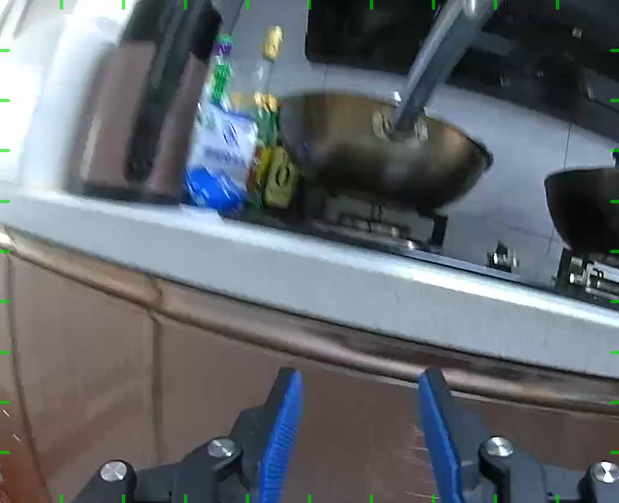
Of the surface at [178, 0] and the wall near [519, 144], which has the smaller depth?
the surface at [178, 0]

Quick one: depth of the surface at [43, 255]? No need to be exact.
33 cm

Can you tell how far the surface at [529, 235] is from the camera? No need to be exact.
74 cm

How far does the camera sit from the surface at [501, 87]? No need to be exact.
69 cm

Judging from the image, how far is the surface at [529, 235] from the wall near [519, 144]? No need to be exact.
22 cm

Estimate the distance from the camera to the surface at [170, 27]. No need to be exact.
31 cm

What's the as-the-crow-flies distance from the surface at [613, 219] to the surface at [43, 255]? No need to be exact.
71 cm

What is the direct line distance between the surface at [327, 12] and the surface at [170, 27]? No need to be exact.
51 cm

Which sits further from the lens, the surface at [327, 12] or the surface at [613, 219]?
the surface at [327, 12]

